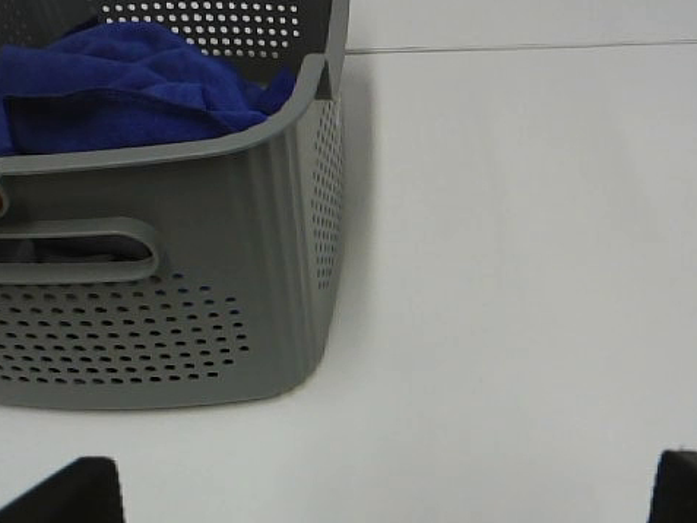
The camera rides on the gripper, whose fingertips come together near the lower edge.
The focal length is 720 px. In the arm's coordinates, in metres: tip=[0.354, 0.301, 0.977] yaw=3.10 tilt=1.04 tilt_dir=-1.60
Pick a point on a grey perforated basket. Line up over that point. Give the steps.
Grey perforated basket: pixel (155, 313)
Spot straight below the gripper: below the picture
Gap right in the picture: about -0.112 m
Gap up in the picture: about 0.170 m
Picture right, in the arm's axes = (cos(yaw), sin(yaw)) = (cos(3.10), sin(3.10)) = (-0.999, 0.042)
Picture up, in the arm's axes = (-sin(yaw), cos(yaw)) = (-0.042, -0.999)
Move = gap right * picture right + gap up * picture up = -0.112 * (-0.999, 0.042) + 0.170 * (-0.042, -0.999) = (0.105, -0.175) m
Goal = tip + move = (0.354, 0.301) + (0.105, -0.175) = (0.459, 0.126) m
Length of the move = sqrt(0.105^2 + (-0.175)^2) = 0.204 m
Already lined up (within 0.02 m)? 0.204 >= 0.02, so no
